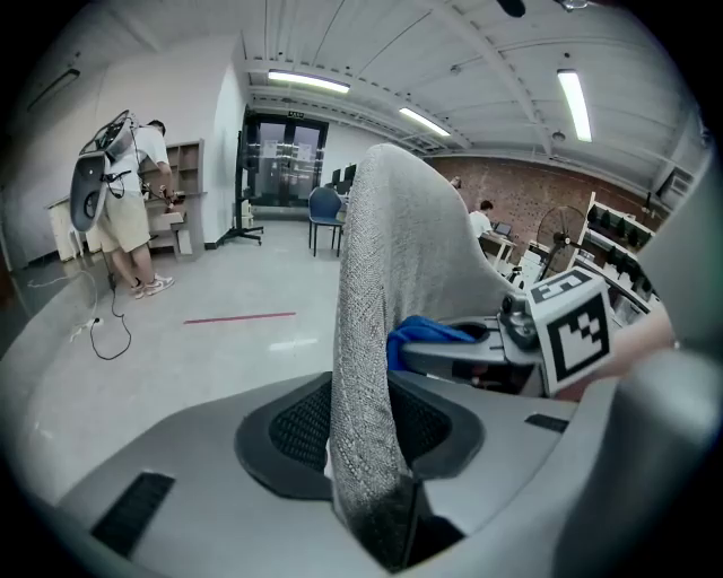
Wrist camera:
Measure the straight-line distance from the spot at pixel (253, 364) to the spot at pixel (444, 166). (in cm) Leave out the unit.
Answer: 582.0
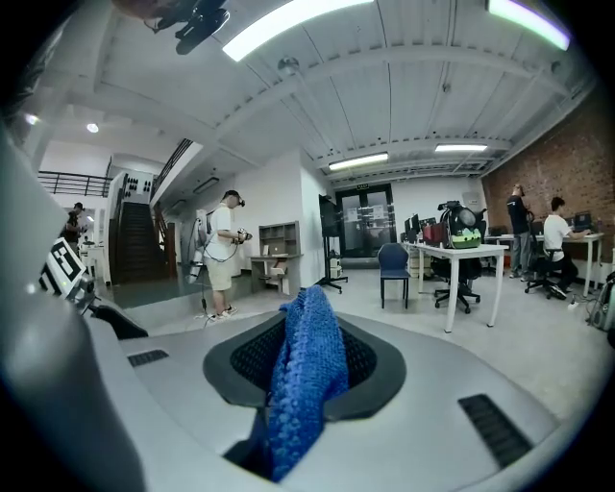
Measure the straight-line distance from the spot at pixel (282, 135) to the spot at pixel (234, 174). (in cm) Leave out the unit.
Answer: 187.1
